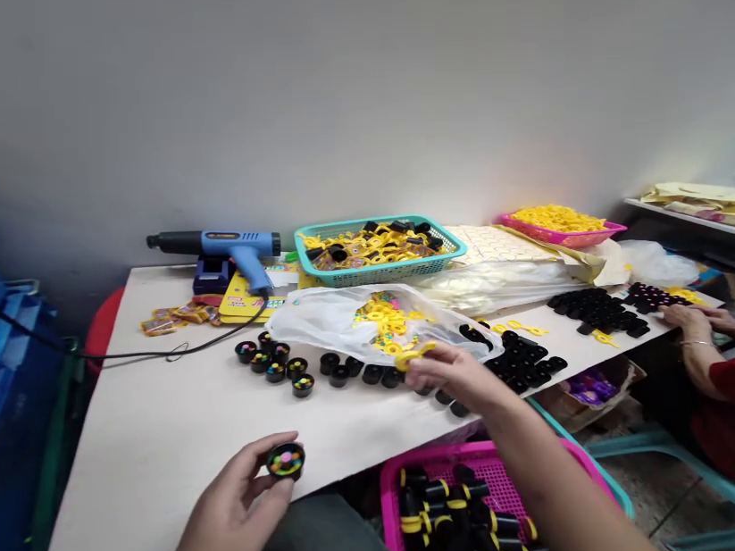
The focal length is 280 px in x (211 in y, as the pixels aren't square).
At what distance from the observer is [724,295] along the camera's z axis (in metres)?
1.097

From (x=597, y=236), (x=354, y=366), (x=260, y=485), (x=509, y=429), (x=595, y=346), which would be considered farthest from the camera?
(x=597, y=236)

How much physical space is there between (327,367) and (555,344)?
0.513 meters

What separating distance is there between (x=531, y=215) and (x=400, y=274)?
24.87 inches

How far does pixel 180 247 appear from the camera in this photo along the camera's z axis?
573 mm

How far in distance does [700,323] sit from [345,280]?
3.019 feet

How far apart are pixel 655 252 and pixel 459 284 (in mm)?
860

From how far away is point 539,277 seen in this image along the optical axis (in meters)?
0.706

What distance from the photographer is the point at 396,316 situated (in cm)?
55.3

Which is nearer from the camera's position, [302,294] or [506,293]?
[302,294]

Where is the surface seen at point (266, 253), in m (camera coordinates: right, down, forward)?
(-0.218, -0.062, 0.618)

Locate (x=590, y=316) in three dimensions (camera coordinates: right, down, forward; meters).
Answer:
(0.585, 0.141, 0.710)

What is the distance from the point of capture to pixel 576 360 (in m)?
0.564

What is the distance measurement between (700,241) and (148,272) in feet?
8.040

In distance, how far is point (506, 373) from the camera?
0.472 m

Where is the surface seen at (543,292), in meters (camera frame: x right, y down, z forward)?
(0.472, 0.060, 0.735)

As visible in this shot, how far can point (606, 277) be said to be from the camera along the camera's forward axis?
34.37 inches

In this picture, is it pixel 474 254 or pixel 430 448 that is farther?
pixel 474 254

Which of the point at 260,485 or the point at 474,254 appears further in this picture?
the point at 474,254

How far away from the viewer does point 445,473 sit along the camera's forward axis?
0.516 metres

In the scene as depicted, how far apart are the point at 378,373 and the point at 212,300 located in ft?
1.192

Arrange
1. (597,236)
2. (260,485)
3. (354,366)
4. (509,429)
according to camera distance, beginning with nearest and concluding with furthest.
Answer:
(260,485), (509,429), (354,366), (597,236)

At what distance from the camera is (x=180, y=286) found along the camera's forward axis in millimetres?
582
